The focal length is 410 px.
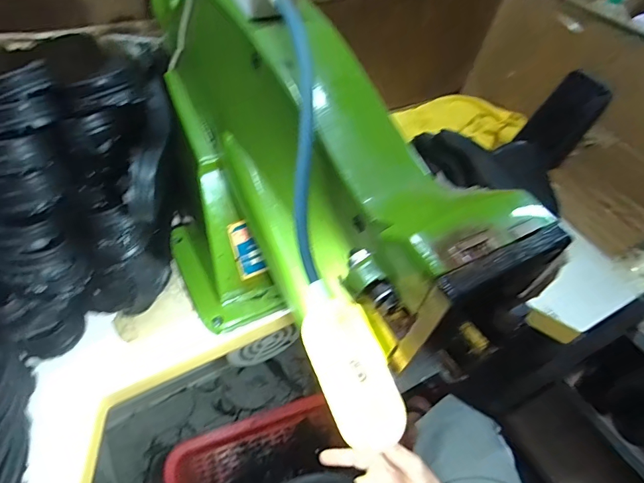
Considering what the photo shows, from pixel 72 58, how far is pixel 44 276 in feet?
1.02

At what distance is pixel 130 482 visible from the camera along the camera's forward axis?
1041 millimetres

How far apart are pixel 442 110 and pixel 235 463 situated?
100.3 cm

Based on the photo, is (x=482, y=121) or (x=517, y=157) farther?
(x=482, y=121)

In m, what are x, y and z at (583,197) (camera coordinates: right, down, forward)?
(0.463, -0.079, 0.768)

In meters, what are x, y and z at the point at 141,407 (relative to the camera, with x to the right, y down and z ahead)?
(-0.468, 0.430, 1.018)

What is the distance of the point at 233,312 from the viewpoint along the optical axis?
521 millimetres

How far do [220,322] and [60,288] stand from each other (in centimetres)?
19.0

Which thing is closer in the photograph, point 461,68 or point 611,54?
point 611,54

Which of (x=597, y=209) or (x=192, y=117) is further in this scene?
(x=597, y=209)

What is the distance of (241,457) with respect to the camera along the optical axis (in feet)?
3.40

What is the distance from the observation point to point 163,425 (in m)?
1.13

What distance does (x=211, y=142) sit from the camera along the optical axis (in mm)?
439

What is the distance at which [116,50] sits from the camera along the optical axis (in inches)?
20.72

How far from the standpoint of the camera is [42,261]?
368 millimetres

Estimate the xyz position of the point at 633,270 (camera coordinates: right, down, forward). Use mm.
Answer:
(471, 44, 662)

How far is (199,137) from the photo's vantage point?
442mm

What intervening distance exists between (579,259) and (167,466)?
35.01 inches

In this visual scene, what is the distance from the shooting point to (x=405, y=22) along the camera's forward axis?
2.695 ft

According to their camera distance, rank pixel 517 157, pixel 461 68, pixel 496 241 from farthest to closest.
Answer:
pixel 461 68 → pixel 517 157 → pixel 496 241

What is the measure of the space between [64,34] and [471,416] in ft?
2.75

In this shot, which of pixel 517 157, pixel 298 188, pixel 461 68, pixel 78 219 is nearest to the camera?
pixel 298 188

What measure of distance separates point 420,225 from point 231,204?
286mm
